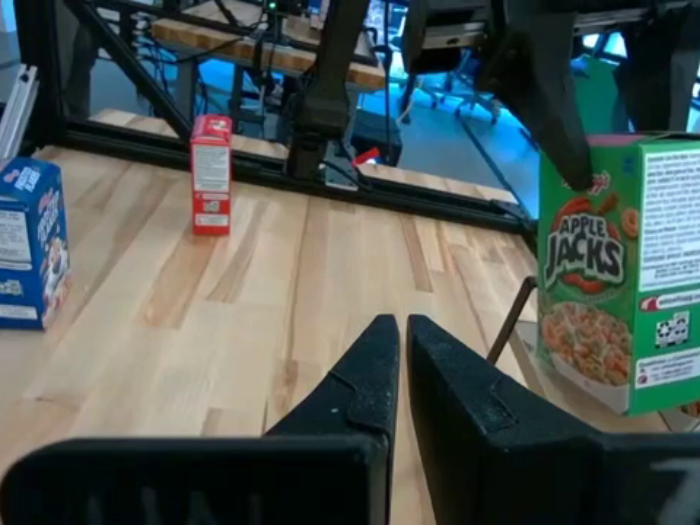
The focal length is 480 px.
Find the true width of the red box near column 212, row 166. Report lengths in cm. 4.1 centimeters
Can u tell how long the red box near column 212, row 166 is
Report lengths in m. 0.134 meters
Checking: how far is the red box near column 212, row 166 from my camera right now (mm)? 520 millimeters
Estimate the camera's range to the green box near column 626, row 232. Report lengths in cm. 19.9 centimeters
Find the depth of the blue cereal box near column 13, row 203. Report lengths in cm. 33.0 centimeters
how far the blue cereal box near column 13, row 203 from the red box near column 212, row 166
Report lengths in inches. 8.4 inches
